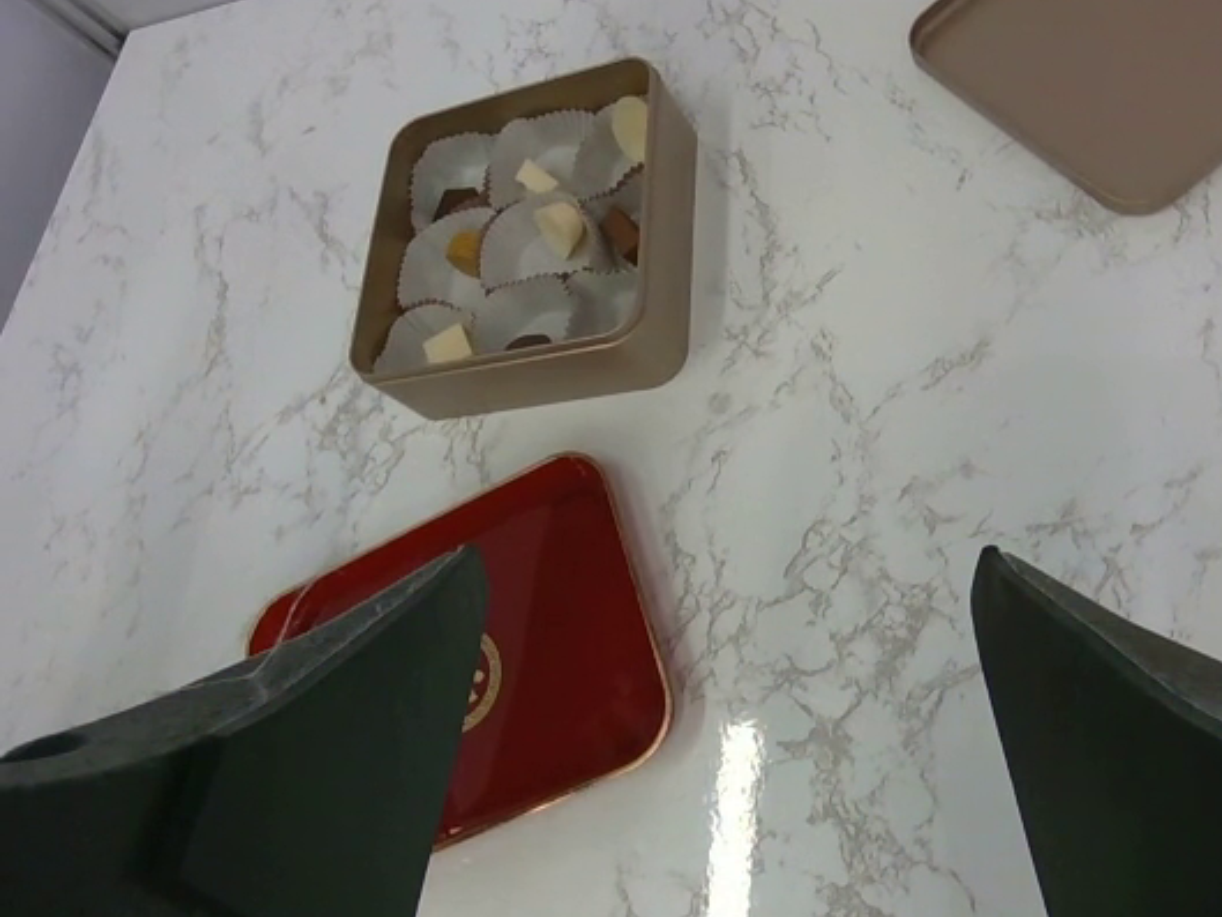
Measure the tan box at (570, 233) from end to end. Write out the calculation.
Actual size ~ 19.8 cm
Edge pixels: (366, 266), (690, 214)
Apparent size = sqrt((690 - 366)**2 + (266 - 214)**2) = 328 px
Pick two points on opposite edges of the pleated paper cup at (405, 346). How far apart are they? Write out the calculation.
Actual size ~ 5.9 cm
Edge pixels: (377, 373), (450, 305)
Apparent size = sqrt((450 - 377)**2 + (373 - 305)**2) = 100 px
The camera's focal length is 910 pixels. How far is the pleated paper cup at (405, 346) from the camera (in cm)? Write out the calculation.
Distance = focal length * actual size / apparent size = 910 * 5.9 / 100 = 53.7 cm
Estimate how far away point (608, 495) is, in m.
0.457
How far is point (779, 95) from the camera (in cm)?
54.0
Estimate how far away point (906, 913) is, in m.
0.363
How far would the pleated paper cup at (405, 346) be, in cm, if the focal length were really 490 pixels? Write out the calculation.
Distance = focal length * actual size / apparent size = 490 * 5.9 / 100 = 28.9 cm
